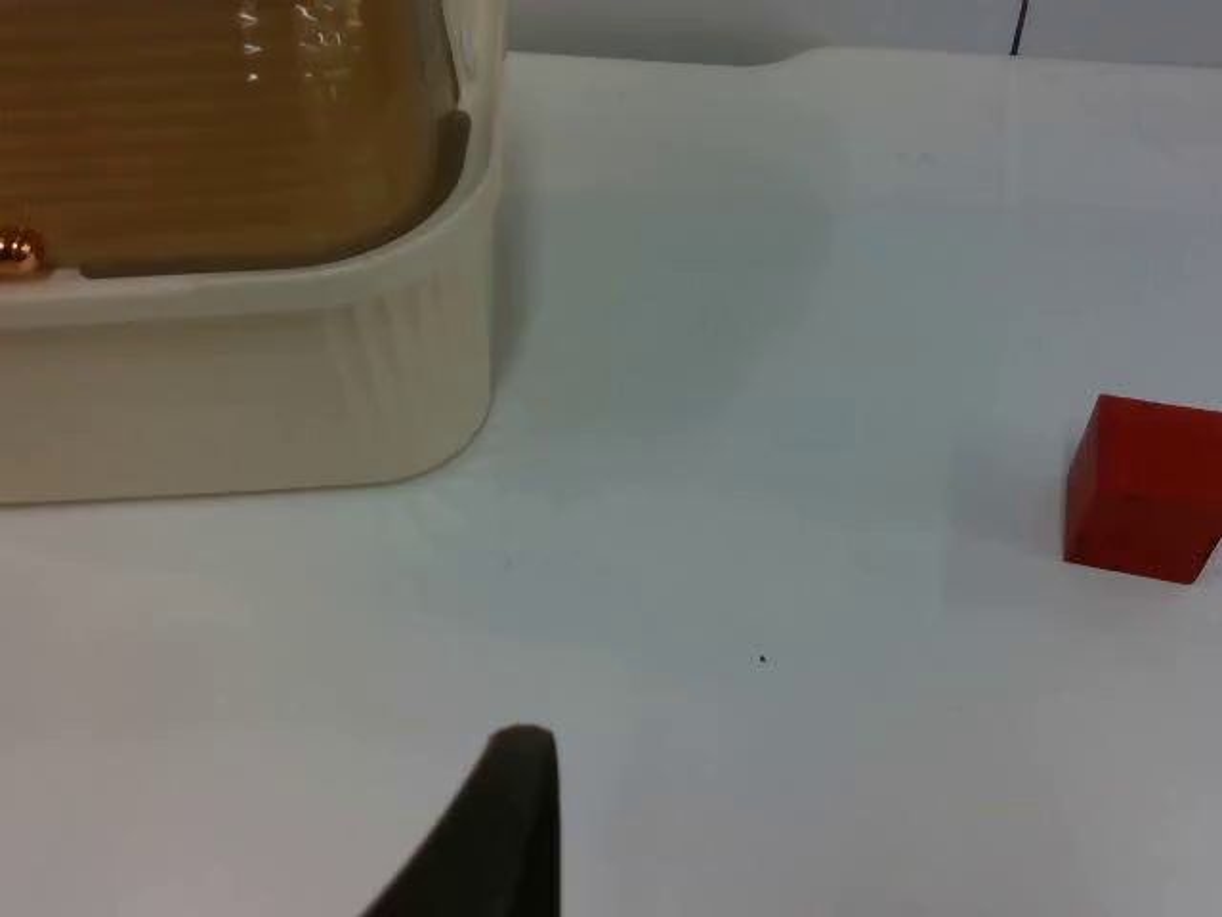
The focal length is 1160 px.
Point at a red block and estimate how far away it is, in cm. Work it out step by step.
Position in the image: (1144, 490)
Opposite edges: (1134, 573), (1159, 403)
Size in pixels = √((1159 − 1134)² + (573 − 403)²) = 172 px
Physical size ≈ 6.7 cm
Distance from the camera = focal length × physical size ÷ size in pixels = 1160 × 6.7 ÷ 172 = 45.2 cm
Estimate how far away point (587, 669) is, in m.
0.44
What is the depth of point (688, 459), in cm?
51.0
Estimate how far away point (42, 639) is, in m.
0.46
